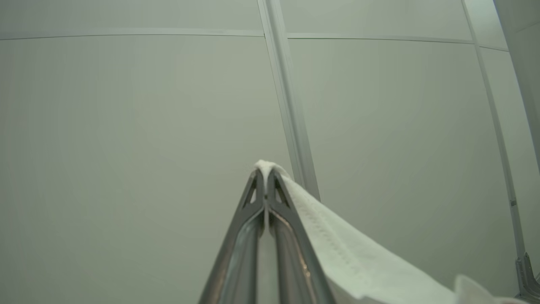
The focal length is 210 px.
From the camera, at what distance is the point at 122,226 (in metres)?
0.346

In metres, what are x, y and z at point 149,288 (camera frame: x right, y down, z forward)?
(-0.209, 0.219, 0.345)

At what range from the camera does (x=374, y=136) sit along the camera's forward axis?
20.55 inches

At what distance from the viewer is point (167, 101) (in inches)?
15.46

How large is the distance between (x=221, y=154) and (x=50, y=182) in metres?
0.283

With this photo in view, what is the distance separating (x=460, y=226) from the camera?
1.935 feet

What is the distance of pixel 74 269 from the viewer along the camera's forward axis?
0.315 meters

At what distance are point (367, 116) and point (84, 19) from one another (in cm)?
64.2

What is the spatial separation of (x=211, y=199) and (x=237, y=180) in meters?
0.061

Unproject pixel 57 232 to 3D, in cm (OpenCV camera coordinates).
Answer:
(-34.5, 11.6, 31.5)

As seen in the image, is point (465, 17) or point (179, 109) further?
point (465, 17)

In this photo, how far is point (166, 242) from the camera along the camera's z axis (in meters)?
0.364

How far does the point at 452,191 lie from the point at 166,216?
2.500 ft

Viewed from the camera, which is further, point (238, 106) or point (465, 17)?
point (465, 17)

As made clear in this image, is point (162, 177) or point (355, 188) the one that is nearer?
point (162, 177)

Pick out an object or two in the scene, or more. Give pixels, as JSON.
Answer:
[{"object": "garment", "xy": [338, 248]}]

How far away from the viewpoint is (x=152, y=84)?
0.388 metres

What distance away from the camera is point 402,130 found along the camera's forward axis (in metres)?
0.551
